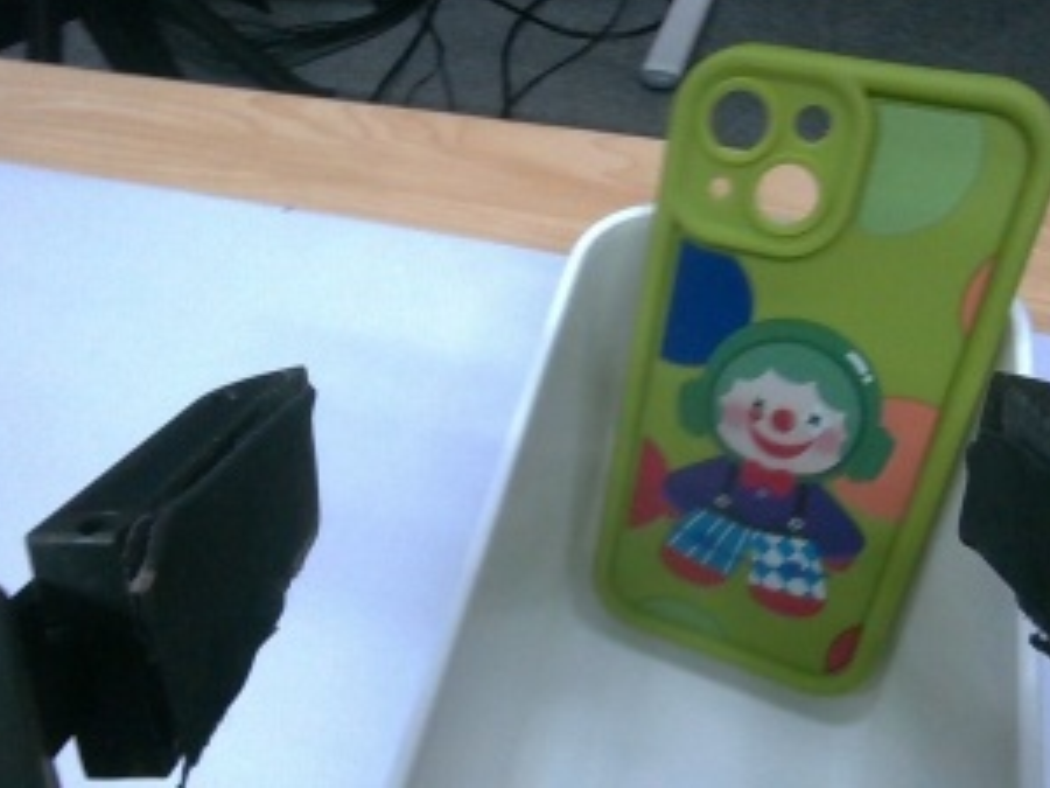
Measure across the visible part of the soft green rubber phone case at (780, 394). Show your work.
True size ≈ 14.8 cm
Endpoints: (697, 645), (891, 64)
Size in pixels = √((891 − 697)² + (645 − 64)²) = 613 px
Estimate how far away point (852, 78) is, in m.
0.147
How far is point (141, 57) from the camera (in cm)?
140.1
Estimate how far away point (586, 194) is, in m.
0.352
